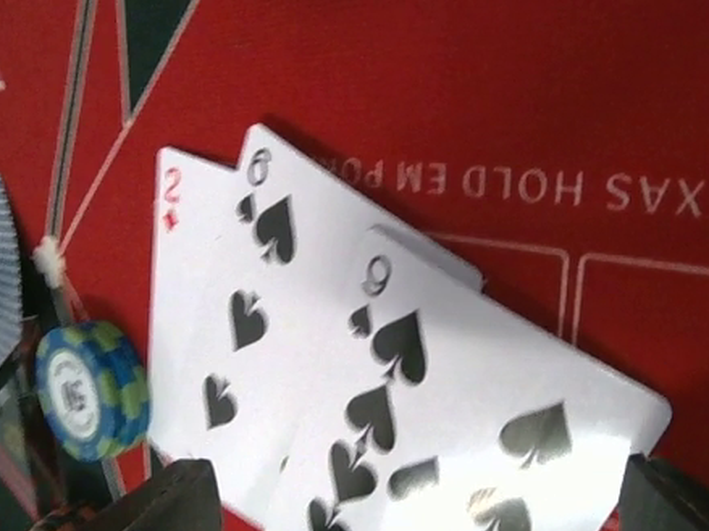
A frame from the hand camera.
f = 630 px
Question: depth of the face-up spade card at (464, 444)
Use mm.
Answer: 116 mm

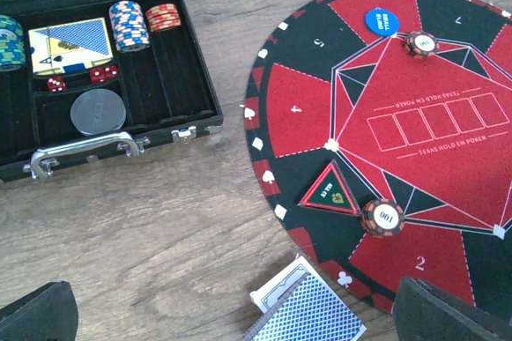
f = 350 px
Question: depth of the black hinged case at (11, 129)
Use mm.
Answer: 381 mm

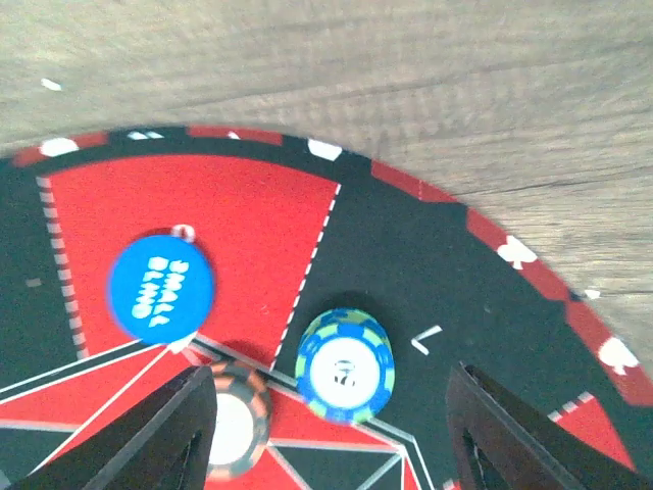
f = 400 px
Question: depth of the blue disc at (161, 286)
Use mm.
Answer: 178 mm

